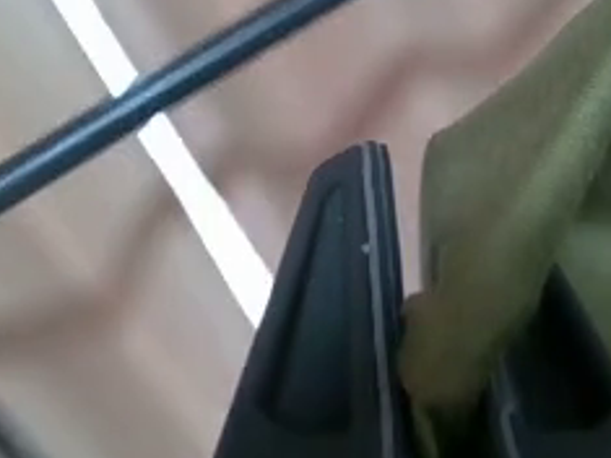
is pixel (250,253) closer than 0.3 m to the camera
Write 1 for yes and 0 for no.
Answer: 0
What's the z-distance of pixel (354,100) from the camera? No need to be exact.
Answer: About 0.64 m.
